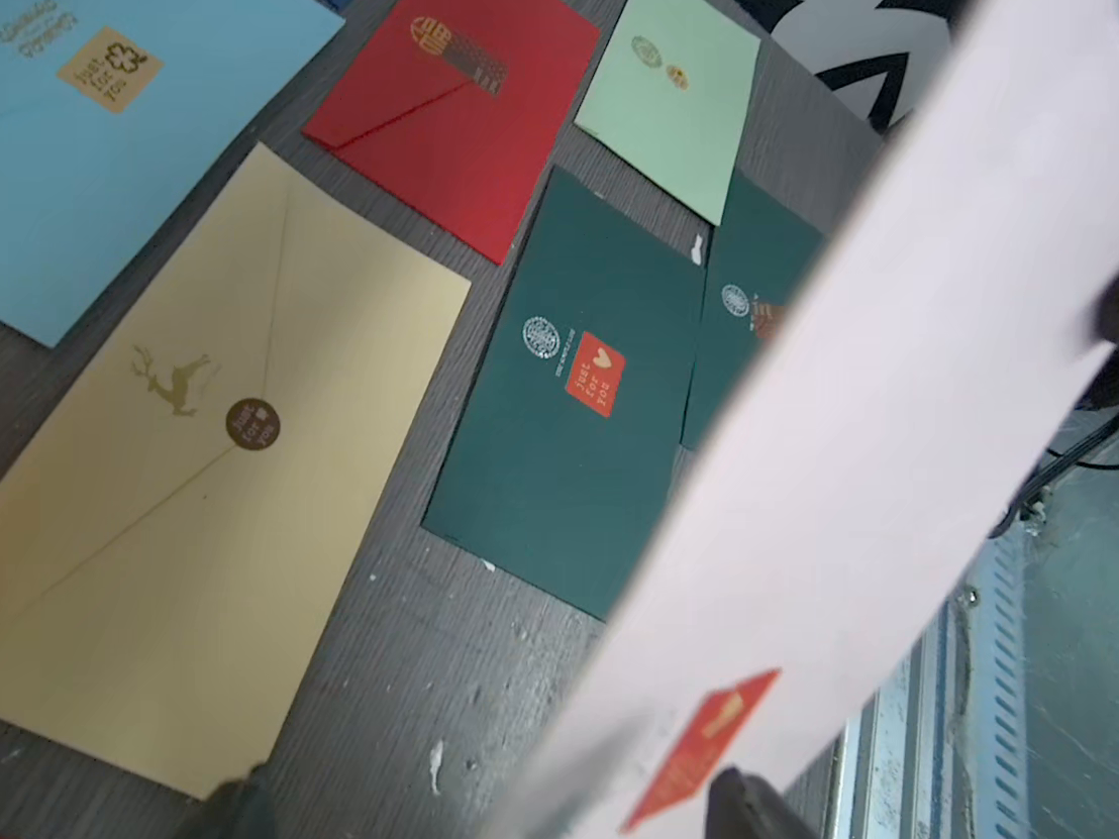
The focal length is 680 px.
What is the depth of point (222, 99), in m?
0.298
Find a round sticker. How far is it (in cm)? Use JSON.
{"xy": [248, 419], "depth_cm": 25.1}
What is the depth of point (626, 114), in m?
0.427
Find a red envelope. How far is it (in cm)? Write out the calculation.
Position in the image: (443, 112)
Opposite edges: (380, 25), (553, 147)
Span in the image = sqrt((553 - 380)^2 + (147 - 25)^2) = 212 px
Actual span ≈ 11.0 cm
Distance = focal length * actual span / span in the image = 680 * 11.0 / 212 = 35.3 cm
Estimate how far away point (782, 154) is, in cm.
49.4
